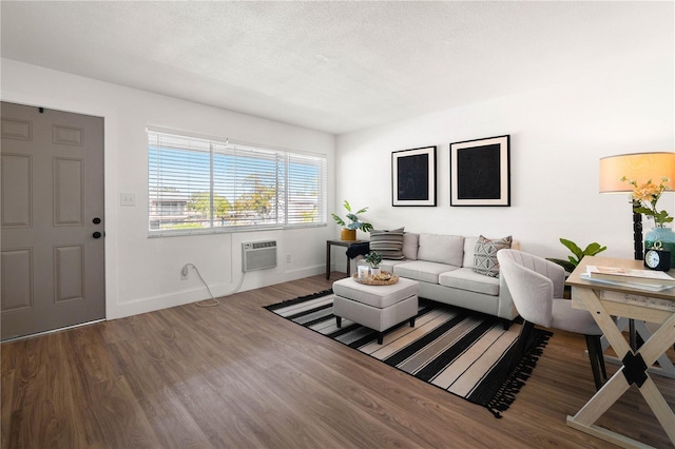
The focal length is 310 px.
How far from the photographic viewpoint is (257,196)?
459cm

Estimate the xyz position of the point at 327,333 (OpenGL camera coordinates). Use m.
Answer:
(-0.10, -1.04, -2.94)

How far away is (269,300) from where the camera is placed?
3949 mm

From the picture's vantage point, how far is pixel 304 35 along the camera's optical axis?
234 centimetres

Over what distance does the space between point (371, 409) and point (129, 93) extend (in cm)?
388

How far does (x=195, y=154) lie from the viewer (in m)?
3.93

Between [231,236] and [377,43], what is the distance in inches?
118

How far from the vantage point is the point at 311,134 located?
17.4 ft

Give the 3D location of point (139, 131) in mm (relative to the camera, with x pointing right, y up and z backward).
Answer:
(-2224, 1050, -3457)

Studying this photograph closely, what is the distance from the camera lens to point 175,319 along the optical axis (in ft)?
10.8

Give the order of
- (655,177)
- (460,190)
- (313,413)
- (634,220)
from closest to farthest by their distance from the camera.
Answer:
(313,413), (655,177), (634,220), (460,190)

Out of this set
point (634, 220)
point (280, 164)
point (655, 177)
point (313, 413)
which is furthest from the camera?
point (280, 164)

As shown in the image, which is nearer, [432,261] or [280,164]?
[432,261]

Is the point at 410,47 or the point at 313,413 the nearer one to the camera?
the point at 313,413

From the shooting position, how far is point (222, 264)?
4.16 metres

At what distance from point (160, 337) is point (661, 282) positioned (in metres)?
3.60

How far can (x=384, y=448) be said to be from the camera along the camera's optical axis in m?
1.54

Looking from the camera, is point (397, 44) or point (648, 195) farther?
point (397, 44)

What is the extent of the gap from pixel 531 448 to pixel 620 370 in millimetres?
644

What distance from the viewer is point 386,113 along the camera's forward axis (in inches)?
172

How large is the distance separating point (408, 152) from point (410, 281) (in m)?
2.23

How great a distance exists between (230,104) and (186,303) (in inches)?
101

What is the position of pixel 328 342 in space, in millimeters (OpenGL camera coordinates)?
(-81, -1057, -2764)
